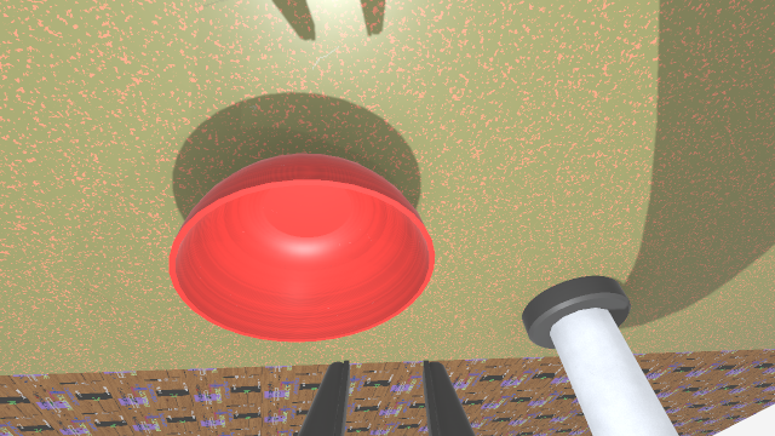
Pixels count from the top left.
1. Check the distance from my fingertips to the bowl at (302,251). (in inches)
7.1 inches.
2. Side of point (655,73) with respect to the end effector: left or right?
Right.
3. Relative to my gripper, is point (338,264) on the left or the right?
Left.
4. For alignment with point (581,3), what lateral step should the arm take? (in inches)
3.5 inches to the right.
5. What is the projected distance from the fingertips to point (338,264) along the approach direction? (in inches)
6.5 inches.
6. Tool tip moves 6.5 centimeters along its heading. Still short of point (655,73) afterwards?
Yes.
